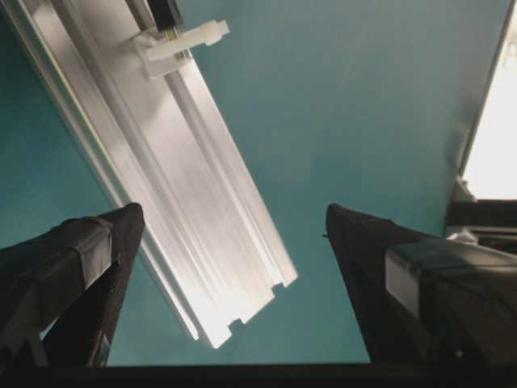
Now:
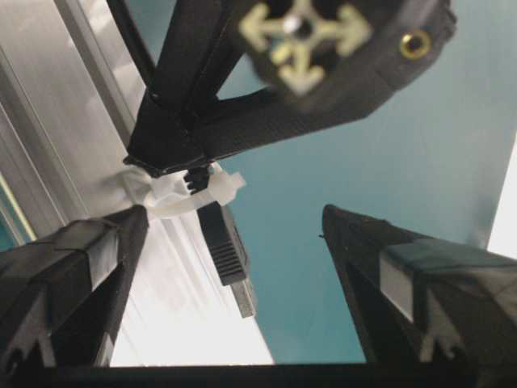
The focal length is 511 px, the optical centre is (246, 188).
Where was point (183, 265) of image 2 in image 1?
[186, 117]
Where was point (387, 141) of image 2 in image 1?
[373, 35]
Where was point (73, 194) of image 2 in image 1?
[96, 52]
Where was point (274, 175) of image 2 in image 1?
[267, 59]
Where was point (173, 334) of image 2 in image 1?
[179, 170]
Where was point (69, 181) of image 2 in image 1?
[92, 42]
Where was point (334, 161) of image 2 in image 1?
[323, 50]
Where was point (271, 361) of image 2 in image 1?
[262, 203]
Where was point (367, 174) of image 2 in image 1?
[353, 64]
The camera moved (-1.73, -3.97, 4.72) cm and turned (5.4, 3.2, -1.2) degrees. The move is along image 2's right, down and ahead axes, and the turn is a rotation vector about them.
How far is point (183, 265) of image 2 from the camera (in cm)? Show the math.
Match in image 1: (186, 117)
Lens distortion: small
With the camera's turn undone = (186, 117) rotated by (-5.4, -3.2, 1.2) degrees = (158, 164)
Disparity in y = 164 - 265 = -101 px
Pixels from centre = 164 - 188 = -24 px
Depth = (focal length * move down - pixels from centre * move ahead) / disparity = (511 * (-3.97) - (-24) * 4.72) / (-101) = (-2028.67 - (-113.28)) / (-101) = -1915.39 / (-101) = 19.0 cm
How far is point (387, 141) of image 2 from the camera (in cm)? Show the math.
Match in image 1: (373, 35)
Lens distortion: small
With the camera's turn undone = (373, 35) rotated by (-5.4, -3.2, 1.2) degrees = (343, 90)
Disparity in y = 90 - 141 = -51 px
Pixels from centre = 90 - 188 = -98 px
Depth = (focal length * move down - pixels from centre * move ahead) / disparity = (511 * (-3.97) - (-98) * 4.72) / (-51) = (-2028.67 - (-462.56)) / (-51) = -1566.11 / (-51) = 30.7 cm
